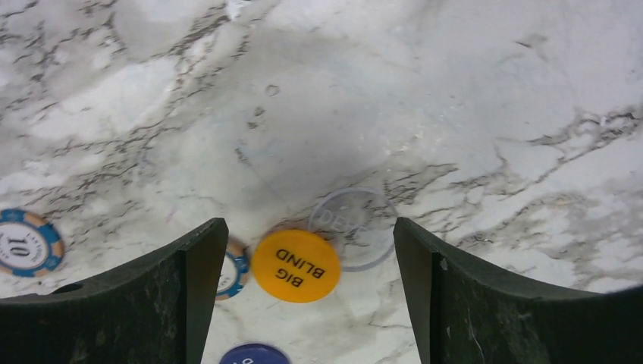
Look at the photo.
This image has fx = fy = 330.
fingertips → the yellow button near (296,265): 4.1 cm
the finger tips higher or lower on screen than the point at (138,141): lower
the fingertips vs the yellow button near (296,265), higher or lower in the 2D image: higher
